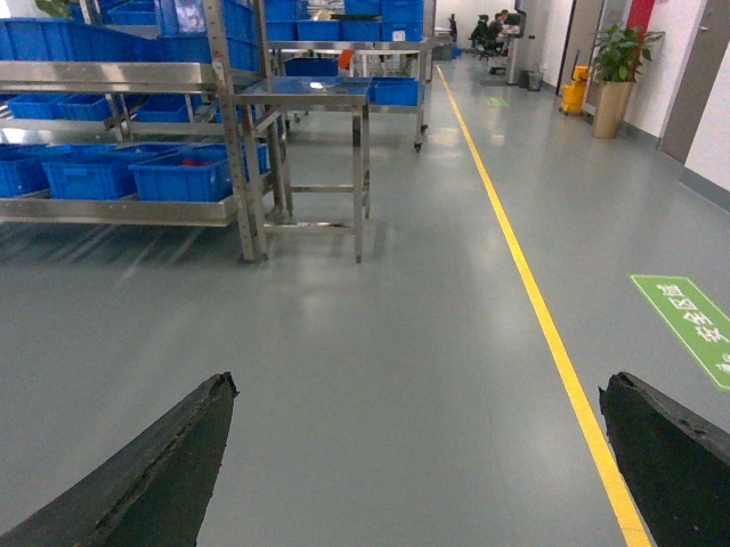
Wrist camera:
> Depth order question: does pixel 176,192 come after pixel 629,478 going away from the camera? Answer yes or no.
Yes.
> What is the distance between pixel 629,478 and pixel 176,192, measured point to point (cm)?
About 212 cm.
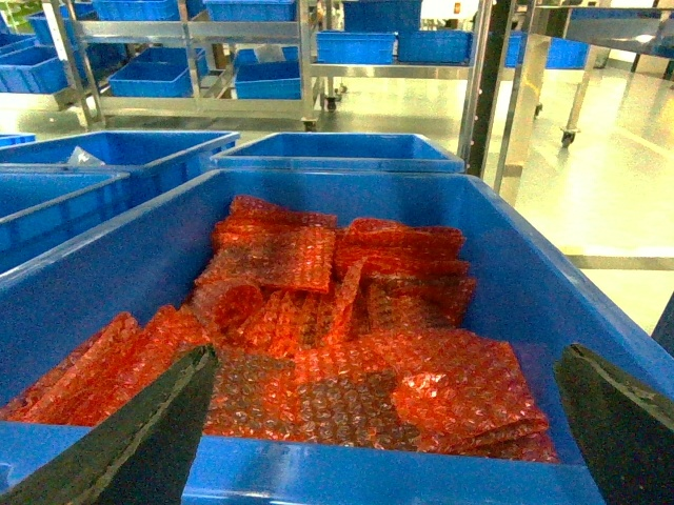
> Depth order question: does pixel 359,473 come after pixel 236,148 going away from the camera? Answer yes or no.
No.
> What is the distance between pixel 313,485 and pixel 236,148, measured point to point (cm)?
About 65 cm.
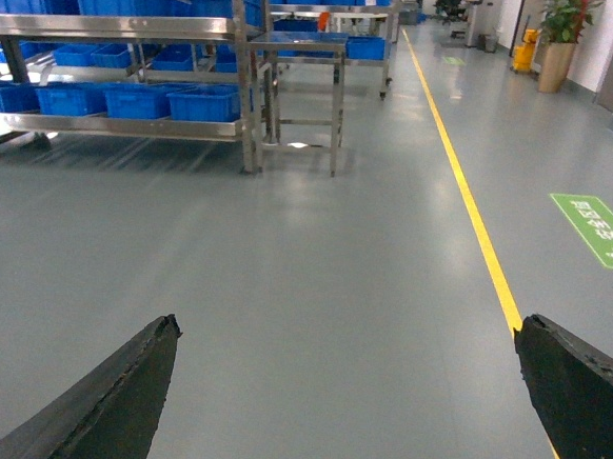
> Depth order question: does pixel 7,30 come after pixel 156,334 going away from the camera? Answer yes or no.
Yes.
> What is the distance between pixel 538,382 and pixel 478,241, measured point to point (cm)?
About 207 cm.
